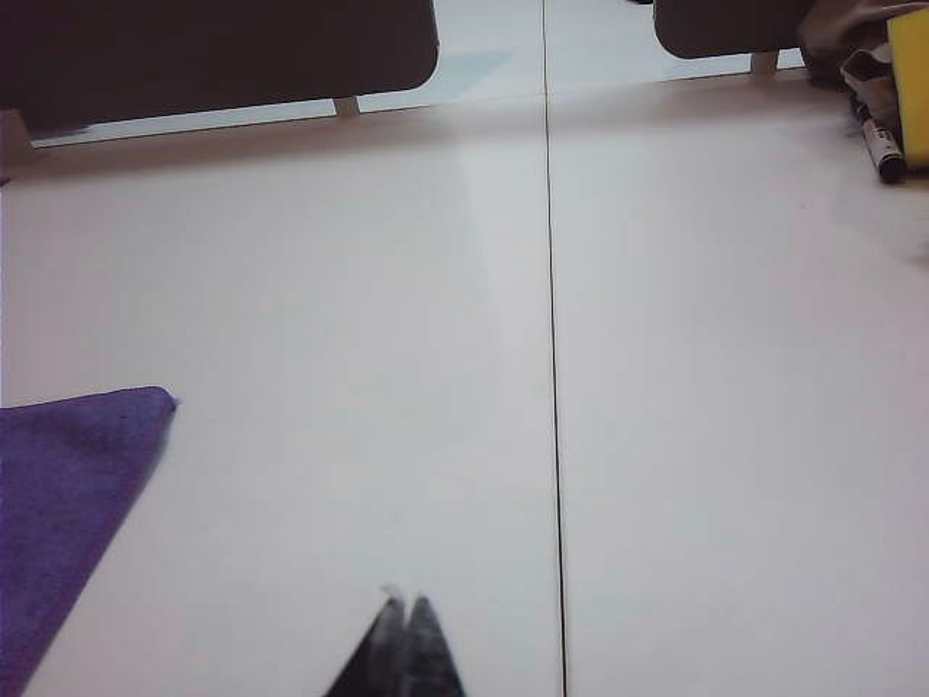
Range to the cloth @ <79, 456>? Tell me briefly.

About 30.8 cm from the camera.

What's the horizontal offset of the cloth @ <79, 456> from the tool tip in this view? Tell me briefly.

Maybe 17.7 cm to the left.

